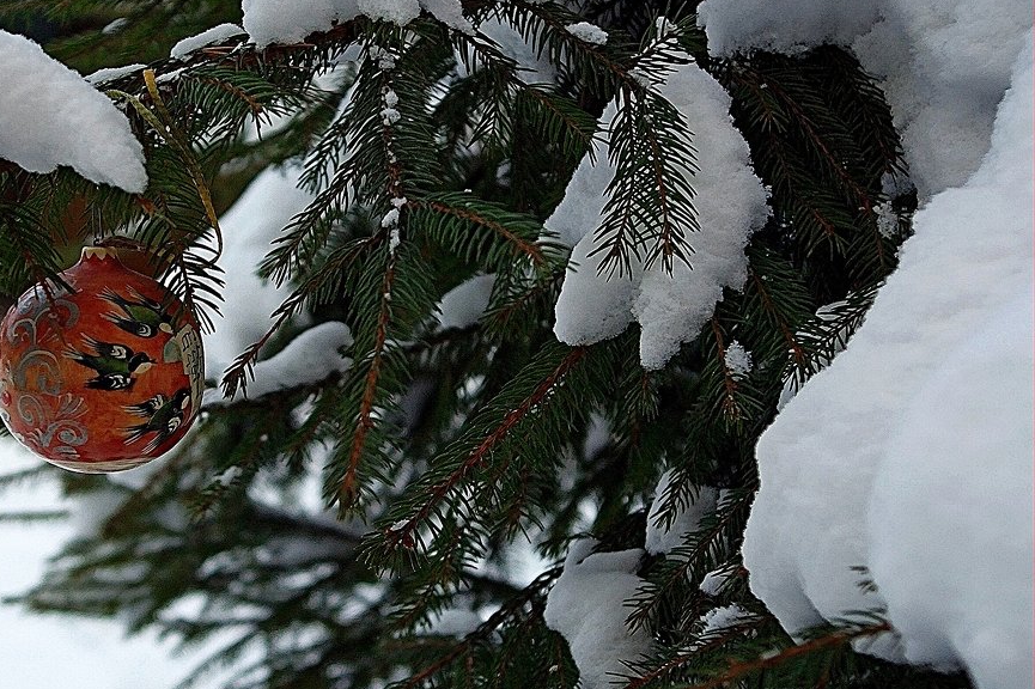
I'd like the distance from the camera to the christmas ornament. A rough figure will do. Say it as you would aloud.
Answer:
five hundred ninety millimetres
